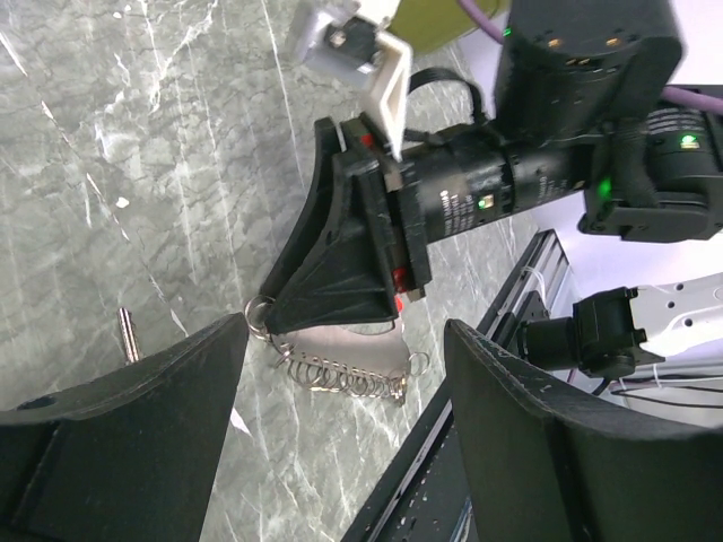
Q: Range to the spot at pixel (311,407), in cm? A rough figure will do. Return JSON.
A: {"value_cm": 30}
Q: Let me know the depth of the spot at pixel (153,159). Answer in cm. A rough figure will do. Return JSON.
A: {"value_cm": 26}
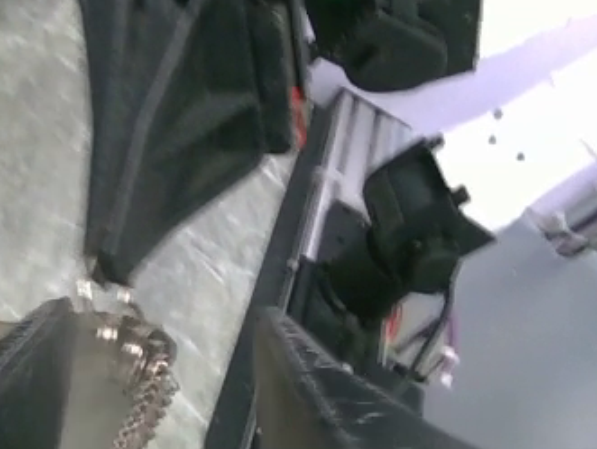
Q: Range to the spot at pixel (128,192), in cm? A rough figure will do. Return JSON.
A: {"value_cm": 19}
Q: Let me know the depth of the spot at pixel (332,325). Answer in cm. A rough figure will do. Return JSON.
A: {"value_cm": 56}
